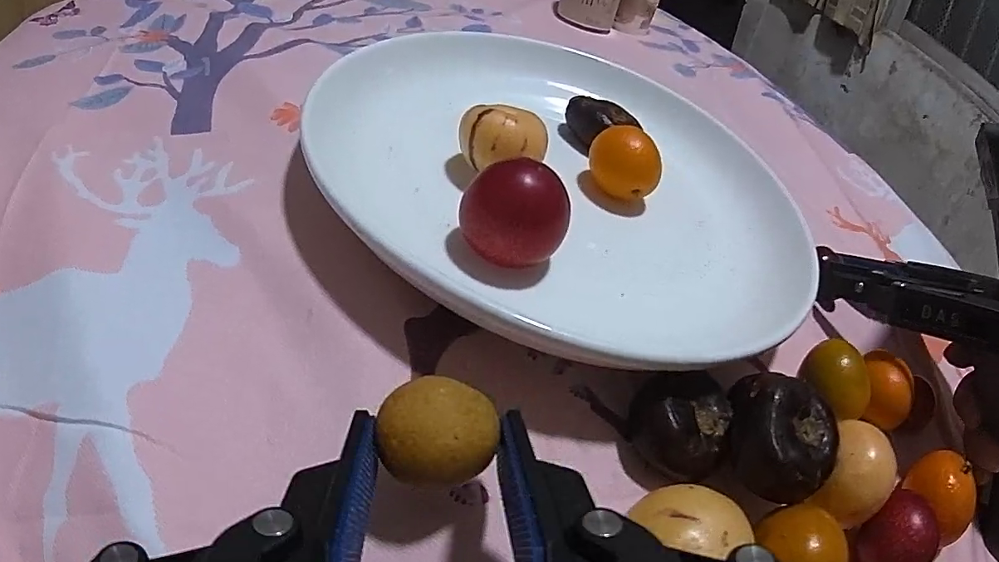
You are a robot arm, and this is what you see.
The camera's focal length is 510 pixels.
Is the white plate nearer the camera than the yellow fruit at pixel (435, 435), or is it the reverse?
yellow fruit

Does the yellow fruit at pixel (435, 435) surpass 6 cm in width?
no

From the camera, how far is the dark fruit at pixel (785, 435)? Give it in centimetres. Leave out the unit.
12.1

